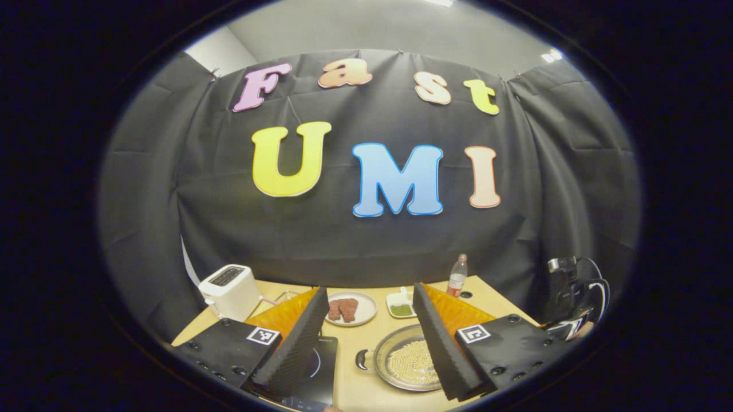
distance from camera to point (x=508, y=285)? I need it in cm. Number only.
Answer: 81.1
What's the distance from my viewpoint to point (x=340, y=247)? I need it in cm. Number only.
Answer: 74.6
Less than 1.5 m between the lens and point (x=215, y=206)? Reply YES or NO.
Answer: YES.
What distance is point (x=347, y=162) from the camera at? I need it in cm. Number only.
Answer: 70.1
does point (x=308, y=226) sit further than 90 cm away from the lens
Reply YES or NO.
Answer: NO.
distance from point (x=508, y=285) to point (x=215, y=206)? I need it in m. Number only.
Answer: 1.768
